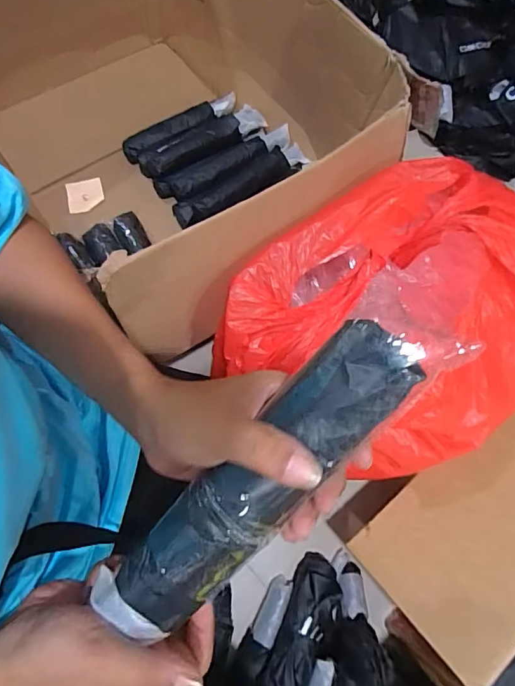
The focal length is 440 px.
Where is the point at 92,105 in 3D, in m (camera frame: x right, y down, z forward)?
(-0.428, -0.614, 1.022)

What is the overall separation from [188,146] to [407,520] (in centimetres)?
74.7

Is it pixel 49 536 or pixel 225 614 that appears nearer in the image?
pixel 49 536

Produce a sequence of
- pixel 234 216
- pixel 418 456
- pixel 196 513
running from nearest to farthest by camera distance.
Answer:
1. pixel 196 513
2. pixel 234 216
3. pixel 418 456

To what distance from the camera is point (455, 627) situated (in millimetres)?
571

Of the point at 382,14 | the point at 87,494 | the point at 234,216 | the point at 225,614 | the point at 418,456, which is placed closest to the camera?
the point at 87,494

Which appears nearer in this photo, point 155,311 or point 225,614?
point 155,311

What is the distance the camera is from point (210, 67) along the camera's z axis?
0.979 meters

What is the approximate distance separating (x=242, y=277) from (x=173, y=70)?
0.792m

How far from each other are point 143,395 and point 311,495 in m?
0.125

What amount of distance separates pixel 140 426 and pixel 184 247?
0.250 meters

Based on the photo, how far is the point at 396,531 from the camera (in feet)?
2.128

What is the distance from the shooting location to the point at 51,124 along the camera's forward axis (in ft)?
3.283

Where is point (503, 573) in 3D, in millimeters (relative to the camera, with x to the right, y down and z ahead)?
(283, 258, 590)

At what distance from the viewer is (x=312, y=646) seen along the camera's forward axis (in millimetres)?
694

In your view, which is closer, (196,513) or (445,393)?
(196,513)

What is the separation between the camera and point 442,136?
980 mm

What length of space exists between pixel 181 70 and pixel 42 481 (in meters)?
1.030

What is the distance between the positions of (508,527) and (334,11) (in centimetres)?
76.7

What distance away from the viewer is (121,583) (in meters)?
0.313

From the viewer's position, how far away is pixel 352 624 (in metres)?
0.720

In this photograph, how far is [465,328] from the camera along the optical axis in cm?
53.7

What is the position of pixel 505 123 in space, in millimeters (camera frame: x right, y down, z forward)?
(576, -520, 987)
